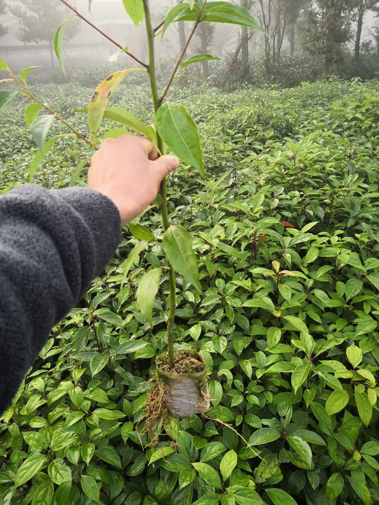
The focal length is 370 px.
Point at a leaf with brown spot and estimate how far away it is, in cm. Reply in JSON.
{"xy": [104, 99], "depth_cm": 50.5}
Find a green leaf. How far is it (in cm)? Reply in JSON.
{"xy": [180, 134], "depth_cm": 46.4}
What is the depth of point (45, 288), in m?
0.40
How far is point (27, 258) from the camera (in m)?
0.39
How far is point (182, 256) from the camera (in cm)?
52.3
